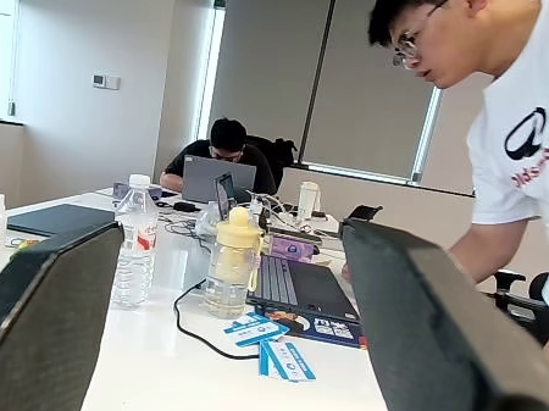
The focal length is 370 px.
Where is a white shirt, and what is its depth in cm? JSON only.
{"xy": [548, 137], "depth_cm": 62.9}
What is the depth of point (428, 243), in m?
0.074
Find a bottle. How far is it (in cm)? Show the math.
Position in the image: (136, 212)
Edges: (131, 308), (139, 174)
Span in pixels = √((139 - 131)² + (308 - 174)²) = 134 px
Physical span ≈ 21.7 cm
Distance from the camera = focal length × physical span / span in pixels = 370 × 21.7 / 134 = 59.9 cm
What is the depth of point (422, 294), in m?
0.065
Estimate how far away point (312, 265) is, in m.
1.074
